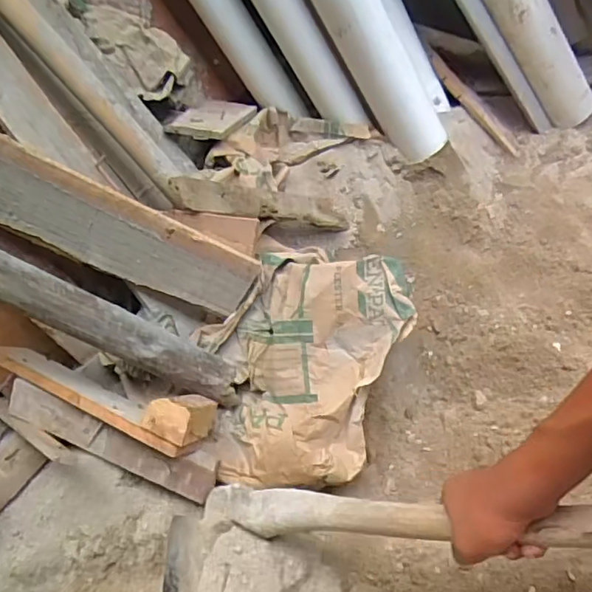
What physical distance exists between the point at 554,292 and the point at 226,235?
0.607 metres

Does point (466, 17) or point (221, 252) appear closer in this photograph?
point (221, 252)

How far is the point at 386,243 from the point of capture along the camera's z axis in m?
1.159

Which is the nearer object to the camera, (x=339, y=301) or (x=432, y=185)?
(x=339, y=301)

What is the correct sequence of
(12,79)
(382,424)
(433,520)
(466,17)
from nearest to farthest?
(433,520) < (12,79) < (382,424) < (466,17)

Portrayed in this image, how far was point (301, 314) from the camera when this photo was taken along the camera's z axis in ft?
2.675

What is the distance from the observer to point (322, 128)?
3.822 ft

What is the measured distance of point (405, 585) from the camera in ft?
2.314

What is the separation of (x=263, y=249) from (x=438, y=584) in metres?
0.587

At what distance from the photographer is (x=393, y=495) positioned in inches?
31.99

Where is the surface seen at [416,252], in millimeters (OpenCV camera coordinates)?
(243, -89, 1143)

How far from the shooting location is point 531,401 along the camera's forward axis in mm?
814

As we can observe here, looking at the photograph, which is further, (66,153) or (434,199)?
(434,199)

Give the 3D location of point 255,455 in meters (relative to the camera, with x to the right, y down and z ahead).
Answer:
(-0.056, 0.222, 0.787)

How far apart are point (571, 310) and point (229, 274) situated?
1.984 ft

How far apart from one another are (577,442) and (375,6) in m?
0.900

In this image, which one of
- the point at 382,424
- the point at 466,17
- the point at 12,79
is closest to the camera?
the point at 12,79

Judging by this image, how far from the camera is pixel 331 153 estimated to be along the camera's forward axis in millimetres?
1160

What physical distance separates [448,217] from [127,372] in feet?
2.345

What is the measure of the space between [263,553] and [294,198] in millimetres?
602

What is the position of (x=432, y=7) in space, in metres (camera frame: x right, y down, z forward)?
(0.283, -0.600, 1.176)

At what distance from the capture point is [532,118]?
1320mm

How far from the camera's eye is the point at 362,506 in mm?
583
